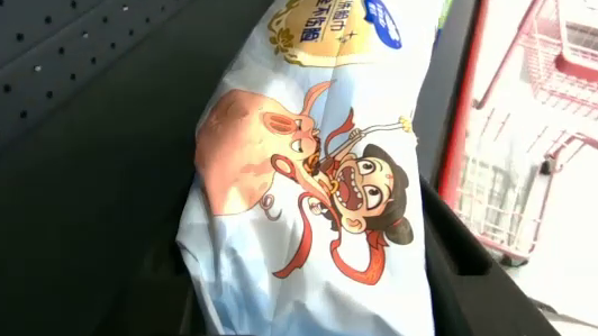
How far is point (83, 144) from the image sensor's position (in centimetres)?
27.5

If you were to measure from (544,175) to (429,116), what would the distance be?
167.0 centimetres

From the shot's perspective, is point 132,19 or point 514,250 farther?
point 514,250

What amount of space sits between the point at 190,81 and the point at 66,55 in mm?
100

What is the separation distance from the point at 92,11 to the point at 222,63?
0.377 ft

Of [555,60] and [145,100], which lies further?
[555,60]

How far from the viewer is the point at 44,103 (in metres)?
0.276

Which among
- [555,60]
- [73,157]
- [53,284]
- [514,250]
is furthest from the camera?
[514,250]

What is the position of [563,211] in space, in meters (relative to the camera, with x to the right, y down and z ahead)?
(1.092, 0.183, 1.599)

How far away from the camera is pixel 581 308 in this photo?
4.449 feet

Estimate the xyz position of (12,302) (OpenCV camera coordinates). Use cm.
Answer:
(-16.7, 7.9, 20.3)

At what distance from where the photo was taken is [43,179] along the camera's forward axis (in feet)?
0.824

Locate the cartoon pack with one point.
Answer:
(323, 184)

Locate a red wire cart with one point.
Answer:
[558,117]

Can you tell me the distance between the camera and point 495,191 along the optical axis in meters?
1.527

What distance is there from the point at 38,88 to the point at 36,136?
37 millimetres

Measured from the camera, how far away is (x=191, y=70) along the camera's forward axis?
34.6 cm

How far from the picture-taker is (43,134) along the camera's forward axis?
0.889 ft

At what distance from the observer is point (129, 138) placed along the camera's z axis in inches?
11.33
